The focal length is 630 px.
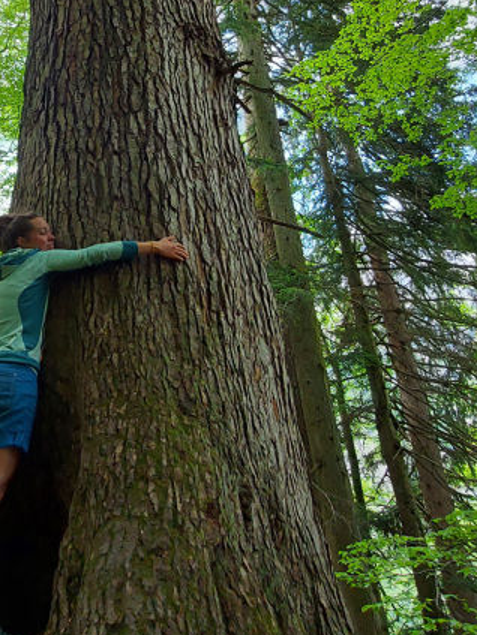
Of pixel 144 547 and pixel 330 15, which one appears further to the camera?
pixel 330 15

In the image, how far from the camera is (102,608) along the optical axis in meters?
2.15

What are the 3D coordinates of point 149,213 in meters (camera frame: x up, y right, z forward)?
(0.45, -0.38, 2.62)

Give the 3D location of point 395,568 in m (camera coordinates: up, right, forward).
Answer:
(-2.26, 1.36, 7.01)

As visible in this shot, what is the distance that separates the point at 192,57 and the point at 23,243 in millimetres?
1250

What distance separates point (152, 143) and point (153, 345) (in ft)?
2.97

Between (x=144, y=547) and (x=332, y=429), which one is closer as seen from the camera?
(x=144, y=547)

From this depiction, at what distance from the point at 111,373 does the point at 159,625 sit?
80 centimetres

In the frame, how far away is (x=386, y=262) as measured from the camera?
8.78m

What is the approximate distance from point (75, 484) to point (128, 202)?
113cm

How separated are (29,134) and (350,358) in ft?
19.4

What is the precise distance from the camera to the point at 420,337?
887 cm

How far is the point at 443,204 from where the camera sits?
6.40 metres

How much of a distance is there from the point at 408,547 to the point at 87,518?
14.4 ft

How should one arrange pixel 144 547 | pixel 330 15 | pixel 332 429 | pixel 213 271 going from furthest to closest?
1. pixel 330 15
2. pixel 332 429
3. pixel 213 271
4. pixel 144 547

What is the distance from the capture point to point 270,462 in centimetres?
257

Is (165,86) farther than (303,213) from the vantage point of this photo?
No

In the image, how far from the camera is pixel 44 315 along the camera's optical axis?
106 inches

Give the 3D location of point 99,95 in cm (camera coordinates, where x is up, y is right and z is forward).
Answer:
(103, -63, 271)

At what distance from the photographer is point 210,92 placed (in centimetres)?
301

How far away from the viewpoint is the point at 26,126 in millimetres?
2909

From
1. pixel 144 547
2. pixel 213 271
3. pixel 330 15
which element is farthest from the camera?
pixel 330 15

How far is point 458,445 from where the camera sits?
25.7 ft
